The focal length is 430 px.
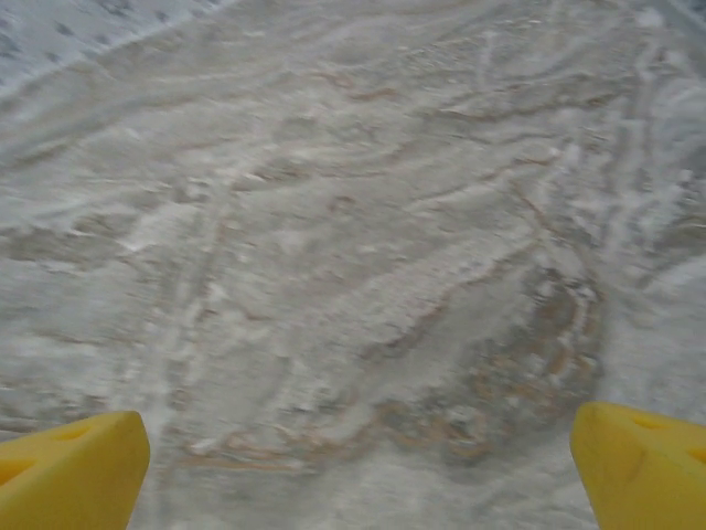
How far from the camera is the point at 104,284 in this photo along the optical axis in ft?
0.86

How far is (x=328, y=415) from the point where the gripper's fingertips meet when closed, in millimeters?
110

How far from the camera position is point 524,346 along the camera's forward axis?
0.19 meters

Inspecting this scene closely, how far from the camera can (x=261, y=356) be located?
218 mm

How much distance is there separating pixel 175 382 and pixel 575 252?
8.31 inches

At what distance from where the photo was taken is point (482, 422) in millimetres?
182

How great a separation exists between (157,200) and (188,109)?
86 millimetres

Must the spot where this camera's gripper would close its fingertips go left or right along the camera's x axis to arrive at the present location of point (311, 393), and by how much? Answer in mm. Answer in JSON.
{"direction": "left", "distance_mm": 21}

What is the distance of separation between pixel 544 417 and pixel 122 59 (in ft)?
1.43

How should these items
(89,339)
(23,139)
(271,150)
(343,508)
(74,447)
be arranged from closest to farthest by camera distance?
(74,447) < (343,508) < (89,339) < (271,150) < (23,139)

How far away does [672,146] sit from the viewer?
227 millimetres

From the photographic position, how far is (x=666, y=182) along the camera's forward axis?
0.22m

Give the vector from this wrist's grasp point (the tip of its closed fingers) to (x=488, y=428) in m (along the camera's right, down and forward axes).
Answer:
(0.055, 0.033, 0.087)

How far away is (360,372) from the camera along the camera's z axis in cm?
20.3

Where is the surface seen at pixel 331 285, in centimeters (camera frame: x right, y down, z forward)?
(-1.2, 1.1, 22.9)

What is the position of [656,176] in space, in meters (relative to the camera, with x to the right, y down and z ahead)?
(0.156, -0.046, 0.220)

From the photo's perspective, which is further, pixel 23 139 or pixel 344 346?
pixel 23 139

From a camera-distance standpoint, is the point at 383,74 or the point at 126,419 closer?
the point at 126,419

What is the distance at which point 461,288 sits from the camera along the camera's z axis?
21.3cm

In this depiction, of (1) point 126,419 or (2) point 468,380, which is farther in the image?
(2) point 468,380

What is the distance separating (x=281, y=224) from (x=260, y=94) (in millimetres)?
124

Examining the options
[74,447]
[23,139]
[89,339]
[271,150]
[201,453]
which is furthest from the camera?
[23,139]

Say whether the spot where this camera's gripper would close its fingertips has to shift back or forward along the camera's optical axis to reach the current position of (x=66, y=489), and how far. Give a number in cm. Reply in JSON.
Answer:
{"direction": "back", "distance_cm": 2.3}

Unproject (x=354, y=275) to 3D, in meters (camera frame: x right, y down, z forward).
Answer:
(0.000, 0.005, 0.229)

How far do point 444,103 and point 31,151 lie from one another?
1.072ft

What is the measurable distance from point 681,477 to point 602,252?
6.42 inches

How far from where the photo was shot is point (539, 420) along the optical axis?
0.18 meters
